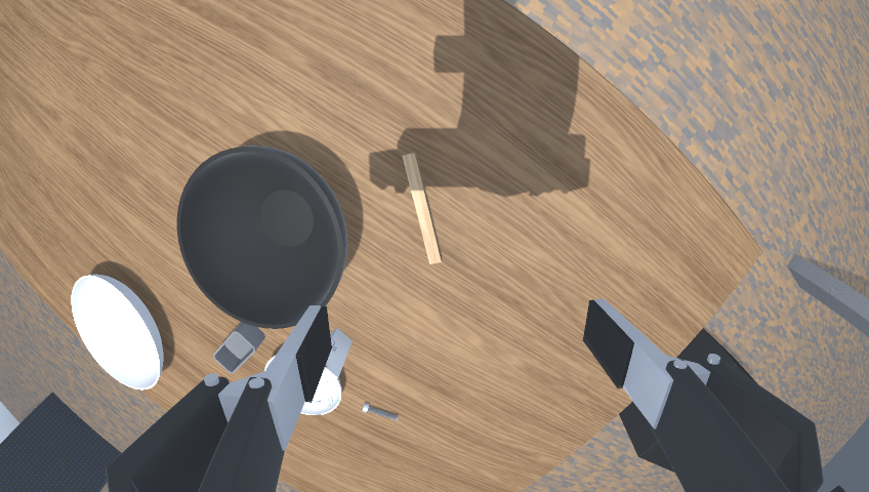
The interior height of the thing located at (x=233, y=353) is 3 cm.
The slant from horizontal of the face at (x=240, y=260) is 51°.
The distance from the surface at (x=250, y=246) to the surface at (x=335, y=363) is 16 cm.
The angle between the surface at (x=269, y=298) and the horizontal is 65°.
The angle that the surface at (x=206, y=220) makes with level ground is 65°.
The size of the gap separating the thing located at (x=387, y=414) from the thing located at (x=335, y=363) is 9 cm.
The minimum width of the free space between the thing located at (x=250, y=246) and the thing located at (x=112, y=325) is 16 cm.
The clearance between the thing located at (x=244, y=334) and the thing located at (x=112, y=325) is 9 cm.
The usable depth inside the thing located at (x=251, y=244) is 8 cm.
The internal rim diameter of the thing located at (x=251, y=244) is 16 cm.
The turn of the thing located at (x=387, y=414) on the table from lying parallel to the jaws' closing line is 22°.
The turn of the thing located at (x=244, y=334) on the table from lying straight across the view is 43°.
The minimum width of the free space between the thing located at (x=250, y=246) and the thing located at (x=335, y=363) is 5 cm.
